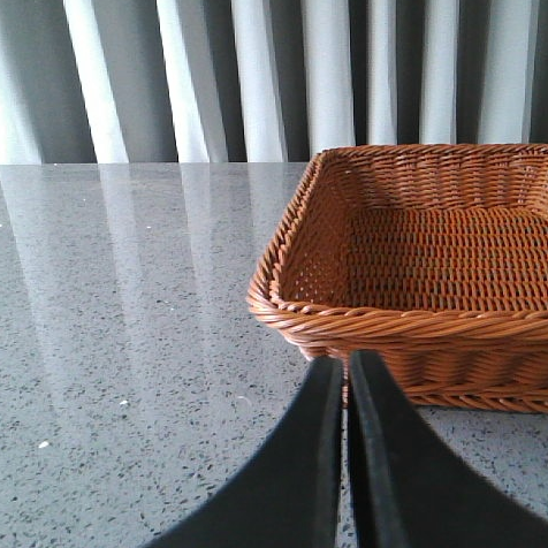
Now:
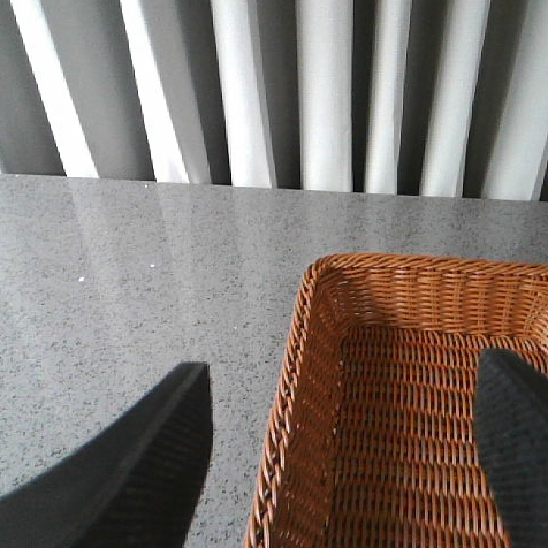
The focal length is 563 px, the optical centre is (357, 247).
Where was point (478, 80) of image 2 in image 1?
[460, 49]
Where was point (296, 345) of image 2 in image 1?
[309, 180]
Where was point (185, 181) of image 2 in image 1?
[206, 159]
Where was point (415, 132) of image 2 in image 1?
[409, 103]
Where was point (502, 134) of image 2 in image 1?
[486, 94]
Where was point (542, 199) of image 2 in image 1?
hidden
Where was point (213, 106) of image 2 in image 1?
[231, 94]
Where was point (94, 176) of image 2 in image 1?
[125, 161]
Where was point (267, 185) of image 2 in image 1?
[279, 159]
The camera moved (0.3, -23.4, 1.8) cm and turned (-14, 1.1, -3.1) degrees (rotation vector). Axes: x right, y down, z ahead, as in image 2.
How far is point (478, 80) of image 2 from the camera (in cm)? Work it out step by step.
In image 1: (460, 49)
Lens distortion: small
With the camera's turn undone = (460, 49) rotated by (14, -1.1, 3.1) degrees = (477, -116)
Disparity in y = -116 - 80 = -196 px
Pixels from centre = -116 - 247 = -363 px
Depth = (focal length × move down - pixels from centre × move ahead) / disparity = (563 × (-23.4) - (-363) × 1.8) / (-196) = (-13174.2 - (-653.4)) / (-196) = -12520.8 / (-196) = 63.9 cm
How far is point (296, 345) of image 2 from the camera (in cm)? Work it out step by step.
In image 1: (309, 180)
Lens distortion: small
With the camera's turn undone = (309, 180) rotated by (14, -1.1, 3.1) degrees = (303, 30)
Disparity in y = 30 - 345 = -315 px
Pixels from centre = 30 - 247 = -217 px
Depth = (focal length × move down - pixels from centre × move ahead) / disparity = (563 × (-23.4) - (-217) × 1.8) / (-315) = (-13174.2 - (-390.6)) / (-315) = -12783.6 / (-315) = 40.6 cm
